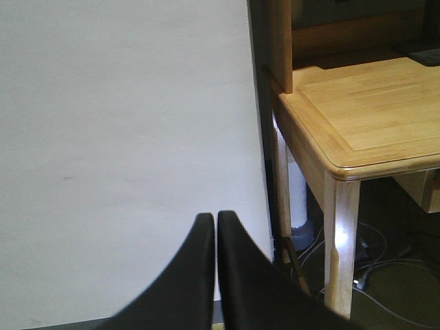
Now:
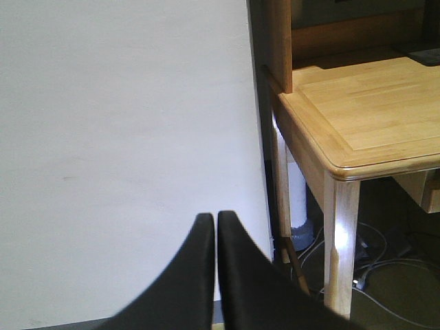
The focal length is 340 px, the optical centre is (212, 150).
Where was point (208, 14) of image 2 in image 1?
[209, 14]
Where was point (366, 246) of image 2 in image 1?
[366, 246]
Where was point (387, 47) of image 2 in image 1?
[387, 48]
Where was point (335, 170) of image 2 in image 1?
[335, 170]
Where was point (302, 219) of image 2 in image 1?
[302, 219]
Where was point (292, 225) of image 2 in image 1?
[292, 225]
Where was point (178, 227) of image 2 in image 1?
[178, 227]
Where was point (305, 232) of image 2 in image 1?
[305, 232]
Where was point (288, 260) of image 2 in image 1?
[288, 260]
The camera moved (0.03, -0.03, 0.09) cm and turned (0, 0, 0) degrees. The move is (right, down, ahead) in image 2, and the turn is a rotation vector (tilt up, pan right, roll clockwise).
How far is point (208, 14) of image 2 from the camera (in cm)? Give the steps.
Same point in image 1: (209, 14)
Lens distortion: small
Corrected for the turn = (209, 14) rotated by (0, 0, 0) degrees = (209, 14)
Disparity in x = 209 − 208 = 1 px, too small to triangulate
Depth by eye ≈ 64.4 cm
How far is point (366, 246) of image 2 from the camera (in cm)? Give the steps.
Same point in image 1: (366, 246)
Lens distortion: small
Corrected for the turn = (366, 246) rotated by (0, 0, 0) degrees = (366, 246)
Disparity in x = 366 − 366 = 0 px, too small to triangulate
Depth by eye ≈ 130.0 cm
